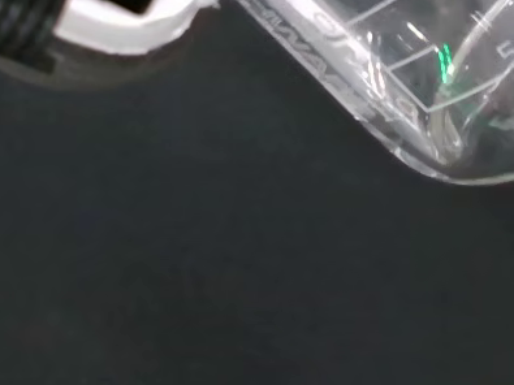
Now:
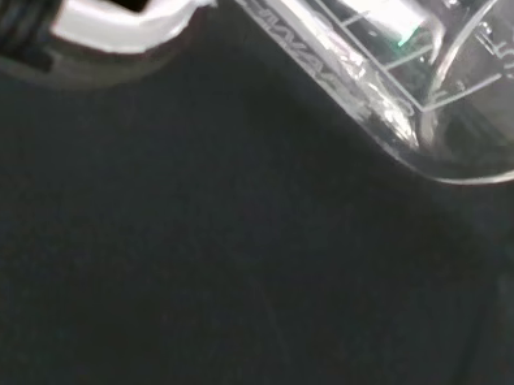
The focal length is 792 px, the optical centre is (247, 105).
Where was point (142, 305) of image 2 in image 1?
[248, 296]
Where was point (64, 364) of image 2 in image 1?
[174, 357]
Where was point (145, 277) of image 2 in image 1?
[248, 268]
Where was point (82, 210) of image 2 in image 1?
[179, 204]
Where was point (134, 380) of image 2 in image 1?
[247, 372]
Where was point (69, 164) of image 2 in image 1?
[163, 161]
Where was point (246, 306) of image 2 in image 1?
[357, 294]
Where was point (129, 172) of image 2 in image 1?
[222, 165]
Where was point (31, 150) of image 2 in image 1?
[125, 150]
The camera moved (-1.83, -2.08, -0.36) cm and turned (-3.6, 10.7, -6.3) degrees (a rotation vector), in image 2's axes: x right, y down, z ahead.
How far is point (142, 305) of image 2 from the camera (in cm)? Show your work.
Match in image 1: (248, 296)
Lens distortion: small
Corrected for the turn = (248, 296) rotated by (3.6, -10.7, 6.3) degrees = (81, 238)
Shift in y = 238 - 305 = -67 px
Pixels from centre = 238 - 105 = 133 px
Depth = (focal length × move down - pixels from centre × move ahead) / shift = (792 × (-2.08) - 133 × (-0.36)) / (-67) = (-1647.36 - (-47.88)) / (-67) = -1599.48 / (-67) = 23.9 cm
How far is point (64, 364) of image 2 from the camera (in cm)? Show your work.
Match in image 1: (174, 357)
Lens distortion: small
Corrected for the turn = (174, 357) rotated by (3.6, -10.7, 6.3) degrees = (-2, 294)
Shift in y = 294 - 364 = -70 px
Pixels from centre = 294 - 105 = 189 px
Depth = (focal length × move down - pixels from centre × move ahead) / shift = (792 × (-2.08) - 189 × (-0.36)) / (-70) = (-1647.36 - (-68.04)) / (-70) = -1579.32 / (-70) = 22.6 cm
